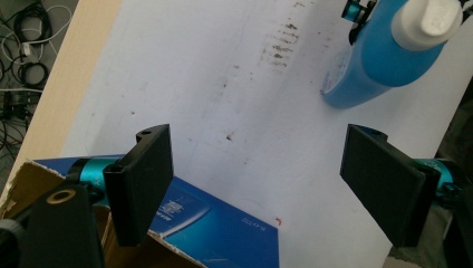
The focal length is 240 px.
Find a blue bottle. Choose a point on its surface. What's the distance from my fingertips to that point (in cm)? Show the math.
Where the fingertips would meet: pixel (258, 147), depth ≈ 11.2 cm
Blue bottle: pixel (411, 26), depth ≈ 14.1 cm
Ahead = object depth - fingertip depth = 14.1 - 11.2 = 2.9 cm
Right of the fingertips ≈ 9.3 cm
Down from the fingertips ≈ -7.0 cm
Straight-line distance = √(ahead² + right² + down²) = √(2.9² + 9.3² + (-7.0)²) = 12.0 cm
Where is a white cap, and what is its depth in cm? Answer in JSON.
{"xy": [426, 24], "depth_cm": 13.4}
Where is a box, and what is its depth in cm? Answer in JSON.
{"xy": [204, 235], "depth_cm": 22.8}
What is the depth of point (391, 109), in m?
0.32
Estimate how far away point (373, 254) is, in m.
0.32
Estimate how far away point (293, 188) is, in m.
0.34
